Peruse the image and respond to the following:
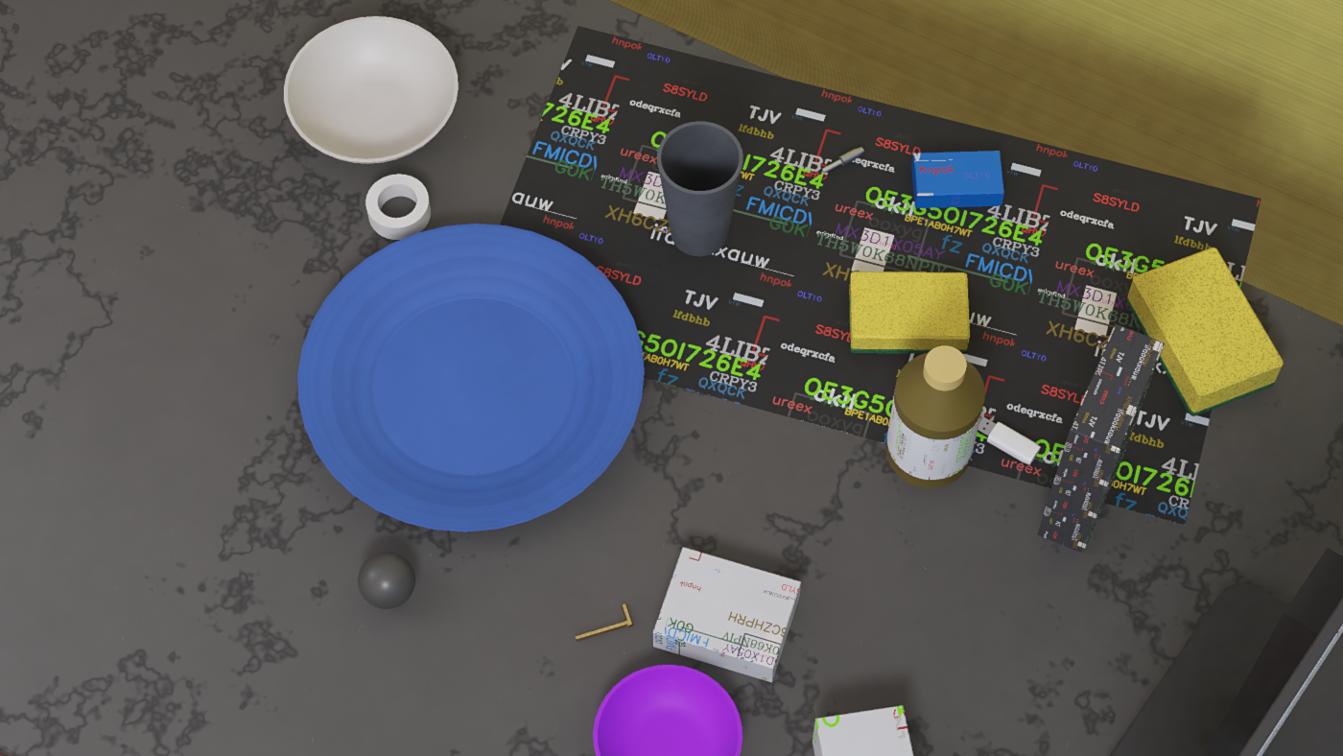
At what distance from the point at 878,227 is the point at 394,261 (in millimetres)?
389

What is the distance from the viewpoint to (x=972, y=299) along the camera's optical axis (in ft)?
6.534

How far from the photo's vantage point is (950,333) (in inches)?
76.62

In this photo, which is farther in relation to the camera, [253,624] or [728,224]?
[728,224]

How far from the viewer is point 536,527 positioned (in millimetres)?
1904

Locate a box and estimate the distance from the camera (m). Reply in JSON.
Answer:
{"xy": [957, 179], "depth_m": 2.018}

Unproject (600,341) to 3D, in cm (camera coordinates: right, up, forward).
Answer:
(-5.6, 2.9, 196.2)

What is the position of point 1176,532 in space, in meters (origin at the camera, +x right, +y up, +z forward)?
(0.383, -0.117, 1.899)

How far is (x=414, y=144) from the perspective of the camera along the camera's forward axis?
2.043 metres

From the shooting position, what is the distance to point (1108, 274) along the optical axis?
2001 millimetres

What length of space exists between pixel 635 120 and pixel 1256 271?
2.811 feet

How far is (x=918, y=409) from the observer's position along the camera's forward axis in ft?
5.994

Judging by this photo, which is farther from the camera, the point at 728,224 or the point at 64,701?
the point at 728,224

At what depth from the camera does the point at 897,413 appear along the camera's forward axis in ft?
6.074

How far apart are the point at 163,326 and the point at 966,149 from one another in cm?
66.4

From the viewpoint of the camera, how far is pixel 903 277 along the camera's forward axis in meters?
1.969

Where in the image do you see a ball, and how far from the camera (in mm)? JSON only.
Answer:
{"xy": [386, 579], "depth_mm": 1841}

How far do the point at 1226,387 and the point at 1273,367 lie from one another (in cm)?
4.1

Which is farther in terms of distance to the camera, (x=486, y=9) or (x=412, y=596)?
(x=486, y=9)
